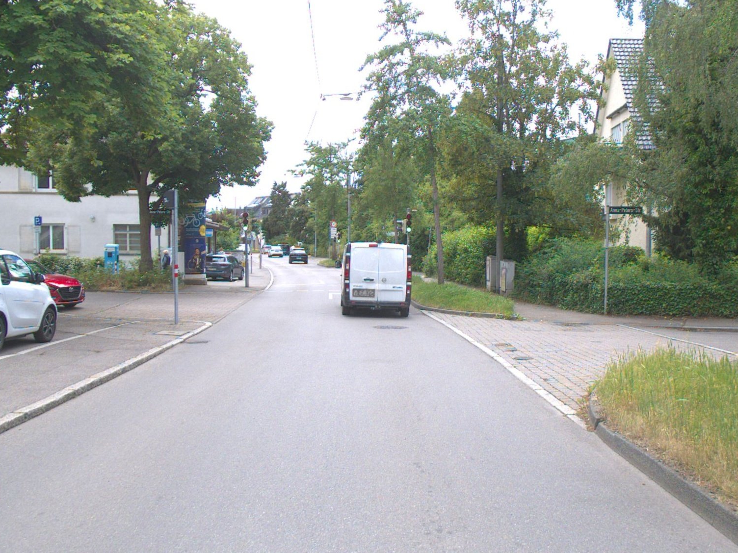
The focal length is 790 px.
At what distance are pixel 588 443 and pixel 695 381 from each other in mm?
1041

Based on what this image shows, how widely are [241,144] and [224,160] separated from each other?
95cm

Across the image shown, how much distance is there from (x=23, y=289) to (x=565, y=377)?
8.50m

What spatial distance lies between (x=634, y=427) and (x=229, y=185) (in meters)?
28.3

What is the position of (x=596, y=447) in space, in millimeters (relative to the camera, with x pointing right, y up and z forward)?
(1918, -1380, 6612)

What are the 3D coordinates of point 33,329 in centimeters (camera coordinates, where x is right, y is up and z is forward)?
(-557, -84, 1349)

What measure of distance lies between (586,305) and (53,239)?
30705 millimetres

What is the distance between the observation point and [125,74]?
60.3ft

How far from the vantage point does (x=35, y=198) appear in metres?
42.8

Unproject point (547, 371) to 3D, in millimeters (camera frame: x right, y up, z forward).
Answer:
(2546, -1287, 11167)

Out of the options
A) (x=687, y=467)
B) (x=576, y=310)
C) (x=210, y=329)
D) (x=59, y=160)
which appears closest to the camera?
(x=687, y=467)

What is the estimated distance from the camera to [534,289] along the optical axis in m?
28.3

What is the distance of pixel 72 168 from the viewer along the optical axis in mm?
34325

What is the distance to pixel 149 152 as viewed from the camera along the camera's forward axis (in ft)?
114

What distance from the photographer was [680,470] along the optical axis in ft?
17.7

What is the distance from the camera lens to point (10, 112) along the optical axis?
24.2 metres

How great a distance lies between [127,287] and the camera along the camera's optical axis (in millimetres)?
31333

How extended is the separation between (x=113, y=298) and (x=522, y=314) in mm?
14591

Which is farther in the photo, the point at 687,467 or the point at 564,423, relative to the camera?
the point at 564,423

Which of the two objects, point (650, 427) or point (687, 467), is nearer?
point (687, 467)

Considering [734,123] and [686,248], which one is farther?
[686,248]

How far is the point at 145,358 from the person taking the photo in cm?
1247

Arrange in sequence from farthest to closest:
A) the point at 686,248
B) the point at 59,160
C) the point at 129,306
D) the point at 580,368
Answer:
the point at 59,160 → the point at 686,248 → the point at 129,306 → the point at 580,368
